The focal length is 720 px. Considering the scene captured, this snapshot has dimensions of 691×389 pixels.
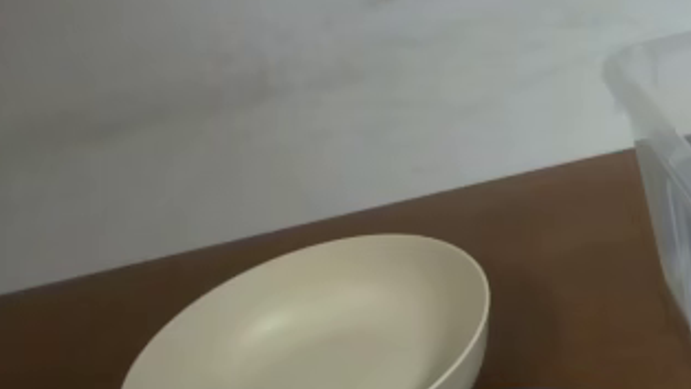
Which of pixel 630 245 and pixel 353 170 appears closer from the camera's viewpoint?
pixel 630 245

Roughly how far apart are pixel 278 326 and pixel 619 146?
328mm

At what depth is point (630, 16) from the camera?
21.67 inches

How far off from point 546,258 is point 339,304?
14.1 cm

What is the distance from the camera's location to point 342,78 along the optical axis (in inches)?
23.67

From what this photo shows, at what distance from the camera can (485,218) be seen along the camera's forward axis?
0.55 m

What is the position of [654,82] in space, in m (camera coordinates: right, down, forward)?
(0.171, -0.064, 0.381)

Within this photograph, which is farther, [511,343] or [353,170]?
[353,170]

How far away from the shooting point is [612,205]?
50.7 centimetres

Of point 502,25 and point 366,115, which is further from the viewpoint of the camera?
point 366,115

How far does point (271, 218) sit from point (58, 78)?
0.20 meters

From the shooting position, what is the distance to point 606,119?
1.916 feet

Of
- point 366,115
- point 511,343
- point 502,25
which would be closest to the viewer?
point 511,343

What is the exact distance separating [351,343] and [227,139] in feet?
0.83

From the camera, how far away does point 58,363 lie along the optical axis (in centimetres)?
55.5

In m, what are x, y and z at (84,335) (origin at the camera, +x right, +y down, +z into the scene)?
(-0.196, 0.110, 0.587)

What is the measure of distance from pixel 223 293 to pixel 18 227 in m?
0.31

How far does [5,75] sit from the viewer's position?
25.06 inches

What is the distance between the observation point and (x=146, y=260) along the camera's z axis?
2.259 feet

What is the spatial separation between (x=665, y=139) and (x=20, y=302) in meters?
0.60

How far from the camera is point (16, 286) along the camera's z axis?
0.72 metres

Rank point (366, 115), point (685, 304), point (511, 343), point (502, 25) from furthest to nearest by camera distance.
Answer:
point (366, 115) → point (502, 25) → point (511, 343) → point (685, 304)

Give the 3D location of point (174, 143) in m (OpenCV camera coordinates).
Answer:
(-0.137, -0.040, 0.643)
